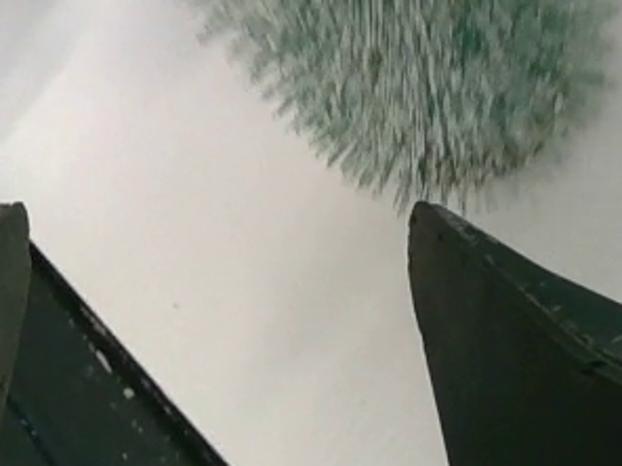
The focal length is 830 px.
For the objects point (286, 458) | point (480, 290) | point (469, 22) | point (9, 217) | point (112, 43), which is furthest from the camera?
point (112, 43)

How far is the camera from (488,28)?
0.260 metres

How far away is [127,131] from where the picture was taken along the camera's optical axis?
0.499 m

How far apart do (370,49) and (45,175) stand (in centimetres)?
32.1

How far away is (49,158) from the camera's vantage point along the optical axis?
517mm

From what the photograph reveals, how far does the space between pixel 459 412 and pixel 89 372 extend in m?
0.369

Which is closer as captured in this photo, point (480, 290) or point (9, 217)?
point (480, 290)

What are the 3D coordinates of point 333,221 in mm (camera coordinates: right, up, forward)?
(11, 7, 433)

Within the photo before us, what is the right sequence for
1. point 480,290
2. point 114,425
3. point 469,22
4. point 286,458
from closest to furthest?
point 480,290, point 469,22, point 286,458, point 114,425

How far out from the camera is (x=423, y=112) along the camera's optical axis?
0.978 ft

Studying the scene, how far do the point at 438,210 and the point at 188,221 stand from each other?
1.112 feet

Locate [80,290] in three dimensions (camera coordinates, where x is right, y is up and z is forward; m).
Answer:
(-0.136, -0.034, 0.481)

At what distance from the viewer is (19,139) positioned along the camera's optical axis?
0.531 m

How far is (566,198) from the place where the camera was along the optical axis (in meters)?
0.393

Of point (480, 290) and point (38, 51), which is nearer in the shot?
point (480, 290)

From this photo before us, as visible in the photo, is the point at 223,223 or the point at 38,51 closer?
the point at 223,223

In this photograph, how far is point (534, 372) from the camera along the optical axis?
0.095 metres

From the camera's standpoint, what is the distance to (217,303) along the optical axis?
44.6 centimetres

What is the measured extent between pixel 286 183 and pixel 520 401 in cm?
35.4

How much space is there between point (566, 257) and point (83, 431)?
0.870ft

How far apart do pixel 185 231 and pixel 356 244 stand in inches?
3.99

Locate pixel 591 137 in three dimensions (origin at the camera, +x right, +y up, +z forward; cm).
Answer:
(13.0, 4.5, 39.6)

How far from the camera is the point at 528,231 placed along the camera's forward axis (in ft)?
1.299
